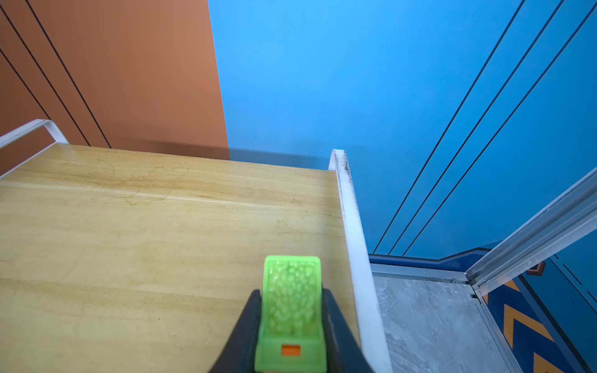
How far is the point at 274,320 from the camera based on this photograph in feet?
0.245

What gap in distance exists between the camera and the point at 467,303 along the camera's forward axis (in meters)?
0.462

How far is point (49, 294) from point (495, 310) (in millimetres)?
747

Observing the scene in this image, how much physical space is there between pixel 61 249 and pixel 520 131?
515 mm

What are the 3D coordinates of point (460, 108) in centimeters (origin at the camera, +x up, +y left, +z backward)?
(9.0, -22.8, -28.1)

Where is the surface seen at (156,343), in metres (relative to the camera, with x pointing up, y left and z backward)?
(-0.078, 0.069, -0.107)

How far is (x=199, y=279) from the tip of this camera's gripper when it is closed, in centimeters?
6.7

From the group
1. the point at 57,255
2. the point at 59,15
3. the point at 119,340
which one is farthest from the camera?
the point at 59,15

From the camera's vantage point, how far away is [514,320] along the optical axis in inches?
17.61

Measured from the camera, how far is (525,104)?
274mm

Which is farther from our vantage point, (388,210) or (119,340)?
(388,210)

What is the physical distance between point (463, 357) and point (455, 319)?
0.062 meters

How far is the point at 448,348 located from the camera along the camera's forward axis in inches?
15.78

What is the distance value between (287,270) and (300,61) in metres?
0.240

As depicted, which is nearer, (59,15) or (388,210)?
(59,15)

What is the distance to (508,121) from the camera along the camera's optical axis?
0.949ft

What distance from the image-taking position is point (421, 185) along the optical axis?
372 mm

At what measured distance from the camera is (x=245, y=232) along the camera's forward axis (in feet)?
0.514

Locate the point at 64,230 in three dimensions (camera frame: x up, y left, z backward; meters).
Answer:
(-0.034, 0.159, -0.147)

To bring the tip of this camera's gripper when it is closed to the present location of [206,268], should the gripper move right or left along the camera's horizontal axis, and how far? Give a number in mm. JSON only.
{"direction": "left", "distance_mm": 53}

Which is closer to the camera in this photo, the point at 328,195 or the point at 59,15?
the point at 328,195

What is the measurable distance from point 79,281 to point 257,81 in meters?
0.244

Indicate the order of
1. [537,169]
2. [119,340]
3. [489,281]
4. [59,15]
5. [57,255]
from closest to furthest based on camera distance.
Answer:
1. [119,340]
2. [57,255]
3. [59,15]
4. [537,169]
5. [489,281]

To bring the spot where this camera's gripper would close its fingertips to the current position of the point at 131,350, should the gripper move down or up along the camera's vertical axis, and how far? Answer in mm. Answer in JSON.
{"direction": "down", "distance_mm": 29}

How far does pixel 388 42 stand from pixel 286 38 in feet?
0.381

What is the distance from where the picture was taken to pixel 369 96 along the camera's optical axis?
0.910ft

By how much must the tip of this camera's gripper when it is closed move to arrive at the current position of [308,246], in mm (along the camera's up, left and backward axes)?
(5, -14, -58)
